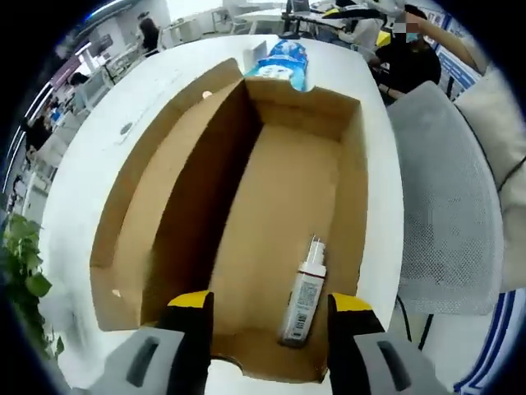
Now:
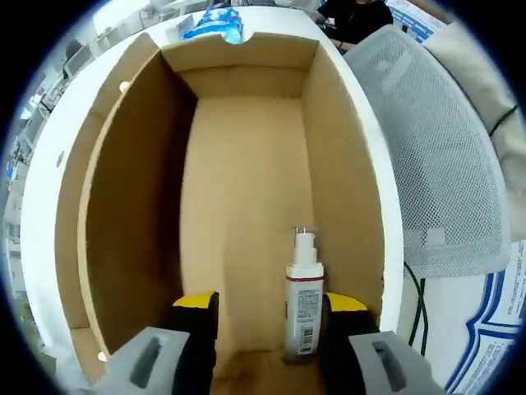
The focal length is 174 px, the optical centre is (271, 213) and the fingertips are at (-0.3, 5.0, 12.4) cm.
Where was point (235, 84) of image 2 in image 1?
[294, 120]
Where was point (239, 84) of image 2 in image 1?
[297, 121]
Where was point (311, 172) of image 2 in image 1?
[336, 199]
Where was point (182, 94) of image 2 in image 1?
[252, 118]
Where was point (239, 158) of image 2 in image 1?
[286, 179]
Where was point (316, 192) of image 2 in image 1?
[335, 215]
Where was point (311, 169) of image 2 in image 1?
[336, 197]
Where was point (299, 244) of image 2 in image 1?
[312, 249]
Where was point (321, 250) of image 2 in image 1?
[328, 259]
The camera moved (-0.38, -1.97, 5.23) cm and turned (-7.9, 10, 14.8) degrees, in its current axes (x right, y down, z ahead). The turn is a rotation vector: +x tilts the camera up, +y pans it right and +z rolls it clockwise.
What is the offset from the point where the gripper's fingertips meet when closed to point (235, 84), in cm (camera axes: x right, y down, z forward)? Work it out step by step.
In image 1: (294, 120)
Lens distortion: too large to triangulate
Depth by eye ~ 15.0 cm
Right of the camera ~ -4.0 cm
Down from the camera ~ -14.4 cm
Offset = (right, down, depth) - fingertips = (-4.0, -14.4, 15.0) - (-0.3, 5.0, 12.4) = (-3.7, -19.4, 2.6) cm
Between the fingers? no
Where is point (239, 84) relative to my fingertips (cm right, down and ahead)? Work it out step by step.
In image 1: (297, 121)
Lens distortion: too large to triangulate
Depth by eye ~ 15.1 cm
Right of the camera ~ -3.5 cm
Down from the camera ~ -14.4 cm
Offset = (right, down, depth) - fingertips = (-3.5, -14.4, 15.1) - (-0.3, 5.0, 12.4) = (-3.2, -19.4, 2.7) cm
Between the fingers? no
